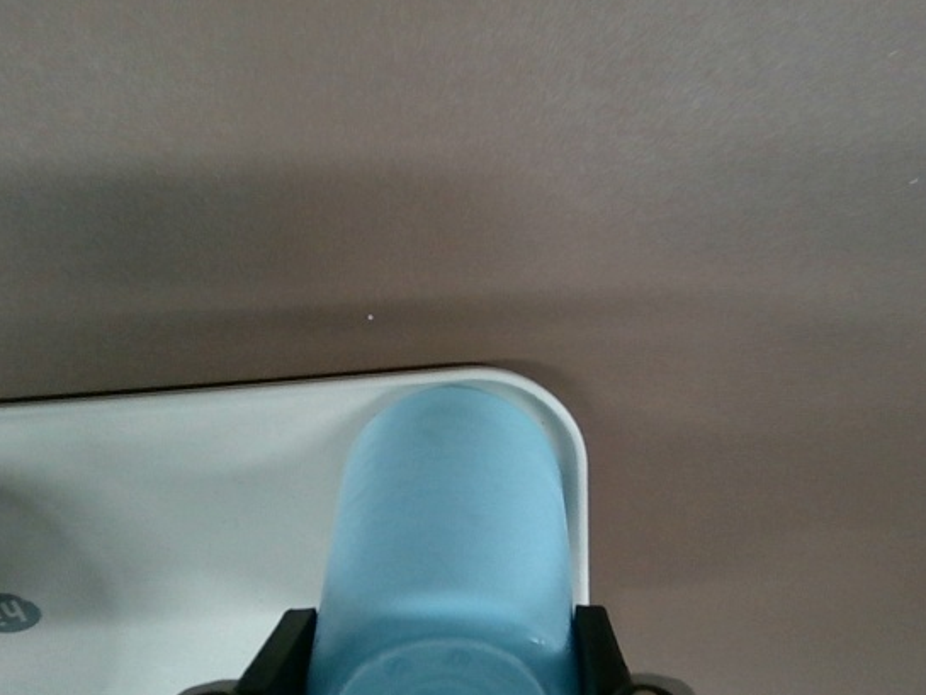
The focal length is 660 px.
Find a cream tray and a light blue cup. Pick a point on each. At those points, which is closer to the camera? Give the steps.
Cream tray: at (143, 483), depth ≈ 21.2 cm
Light blue cup: at (447, 549), depth ≈ 13.9 cm
Compare the depths: 13.9 < 21.2
Answer: light blue cup
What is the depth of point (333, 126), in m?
0.180
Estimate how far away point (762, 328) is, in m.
0.207
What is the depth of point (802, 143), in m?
0.189
